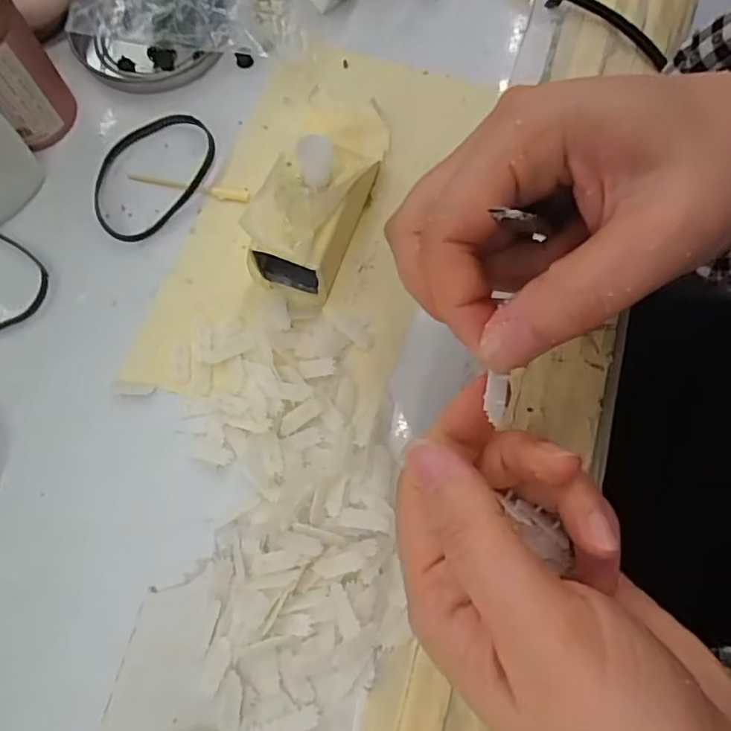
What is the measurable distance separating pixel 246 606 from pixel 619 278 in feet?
0.542

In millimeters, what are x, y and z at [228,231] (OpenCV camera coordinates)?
(-63, -62, 263)

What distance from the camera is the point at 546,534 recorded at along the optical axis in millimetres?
178

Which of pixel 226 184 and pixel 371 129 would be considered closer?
pixel 371 129

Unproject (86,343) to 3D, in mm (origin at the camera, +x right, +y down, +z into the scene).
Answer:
(-120, -9, 246)

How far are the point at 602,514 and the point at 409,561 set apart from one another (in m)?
0.057

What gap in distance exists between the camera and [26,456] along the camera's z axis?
0.229 metres

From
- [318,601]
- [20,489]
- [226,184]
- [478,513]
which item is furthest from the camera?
[226,184]

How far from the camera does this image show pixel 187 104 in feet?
0.937

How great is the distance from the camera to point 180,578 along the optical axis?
21.5cm

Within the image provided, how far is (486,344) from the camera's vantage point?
159mm

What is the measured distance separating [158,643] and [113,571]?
0.105ft

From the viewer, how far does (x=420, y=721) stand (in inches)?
7.63

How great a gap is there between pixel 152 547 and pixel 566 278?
177 mm

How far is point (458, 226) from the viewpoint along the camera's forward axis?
160mm

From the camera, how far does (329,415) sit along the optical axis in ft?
0.759

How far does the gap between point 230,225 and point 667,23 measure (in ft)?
0.843

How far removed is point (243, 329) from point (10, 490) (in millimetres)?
111

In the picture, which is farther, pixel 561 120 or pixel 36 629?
pixel 36 629

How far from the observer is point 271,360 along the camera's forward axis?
0.772 ft

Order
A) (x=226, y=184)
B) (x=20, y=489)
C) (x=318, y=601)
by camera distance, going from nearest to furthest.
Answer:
1. (x=318, y=601)
2. (x=20, y=489)
3. (x=226, y=184)

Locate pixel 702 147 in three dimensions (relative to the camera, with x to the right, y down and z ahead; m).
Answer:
(0.088, -0.057, 0.149)

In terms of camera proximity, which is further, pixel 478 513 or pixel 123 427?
pixel 123 427
